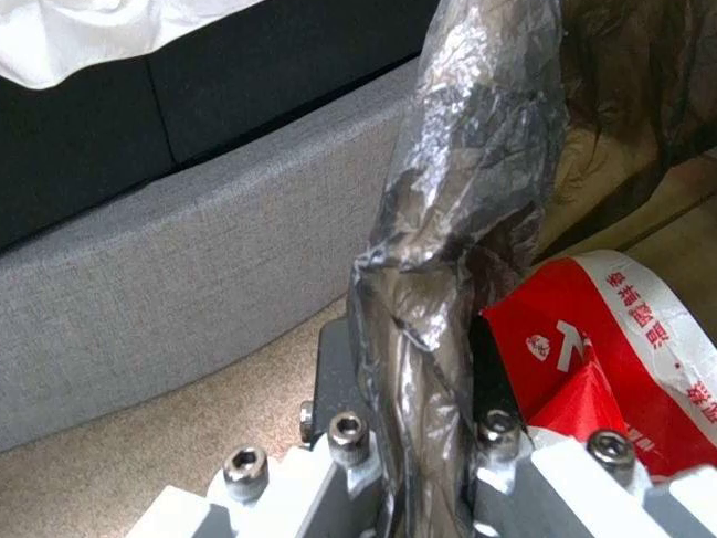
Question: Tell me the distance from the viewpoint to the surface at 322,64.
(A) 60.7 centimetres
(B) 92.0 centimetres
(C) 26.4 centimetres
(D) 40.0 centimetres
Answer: D

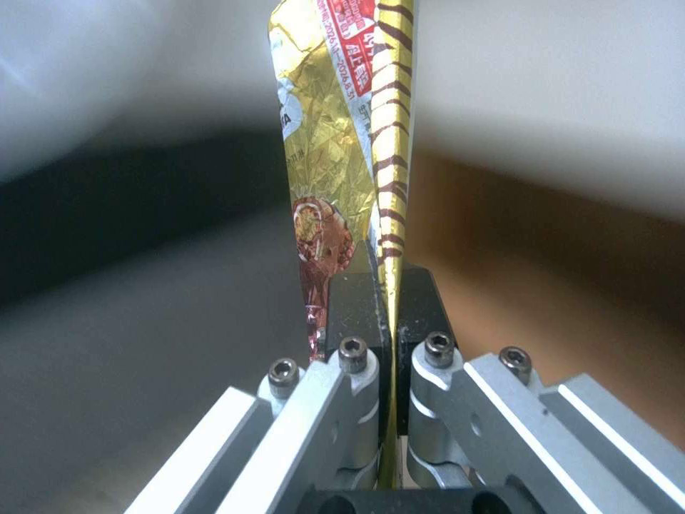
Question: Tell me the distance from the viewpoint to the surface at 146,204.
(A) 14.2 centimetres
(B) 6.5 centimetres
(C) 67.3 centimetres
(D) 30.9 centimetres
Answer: D

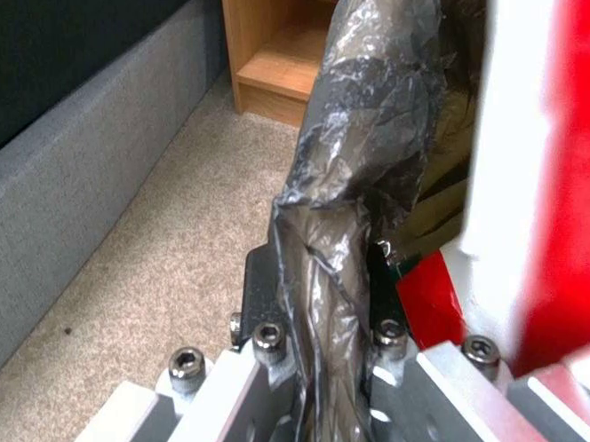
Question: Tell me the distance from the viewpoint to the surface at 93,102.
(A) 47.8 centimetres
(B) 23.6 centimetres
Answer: A

